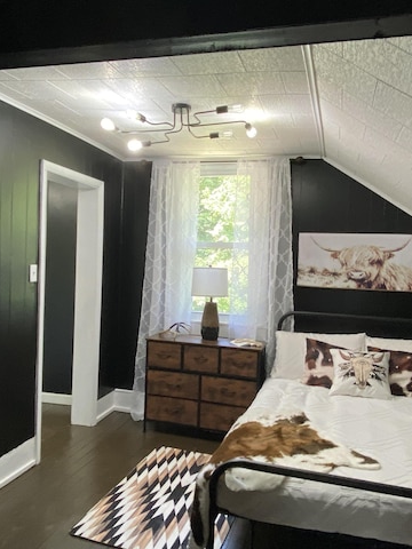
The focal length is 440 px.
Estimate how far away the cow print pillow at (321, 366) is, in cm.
317.0
